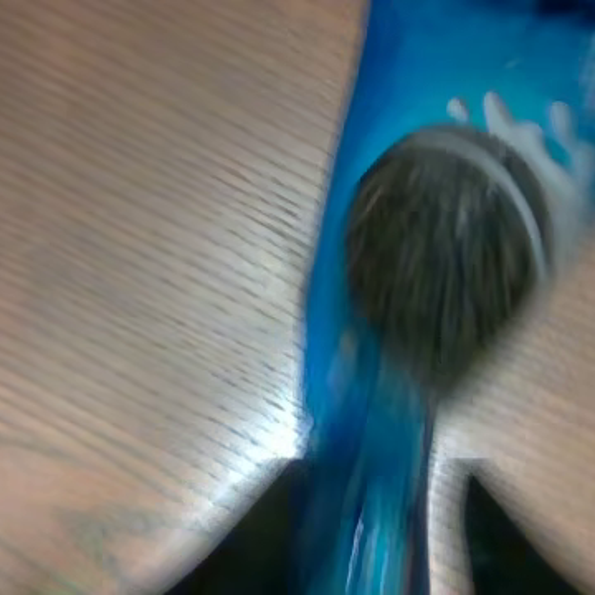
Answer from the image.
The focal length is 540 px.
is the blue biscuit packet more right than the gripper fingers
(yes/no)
Yes
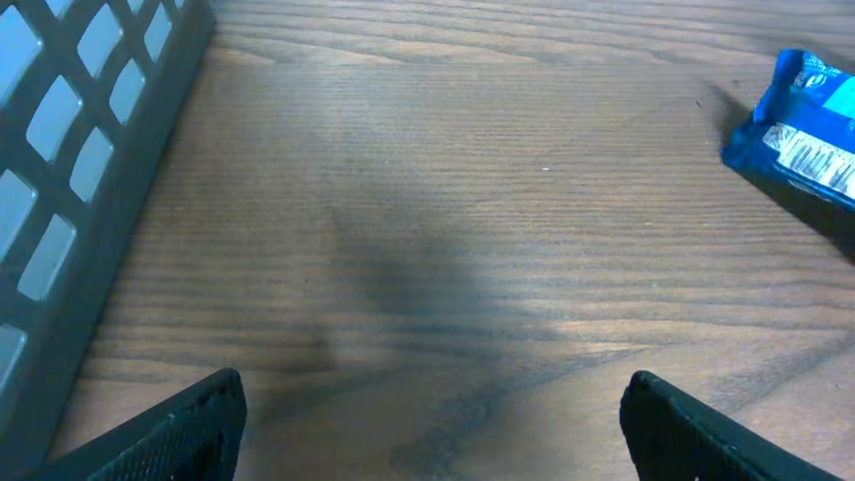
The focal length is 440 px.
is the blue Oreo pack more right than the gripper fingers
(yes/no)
Yes
